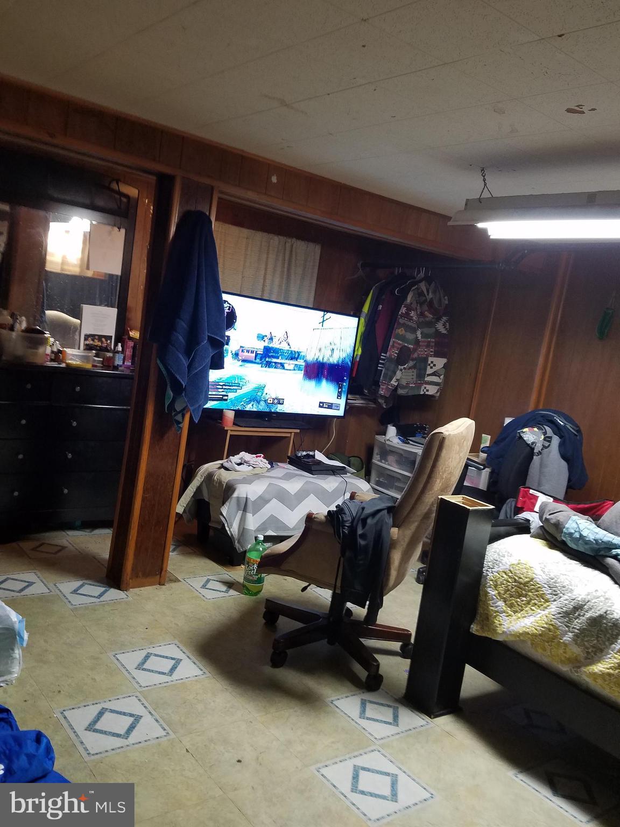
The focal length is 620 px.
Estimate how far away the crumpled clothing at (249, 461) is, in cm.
410.5
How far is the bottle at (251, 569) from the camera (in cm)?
334.1
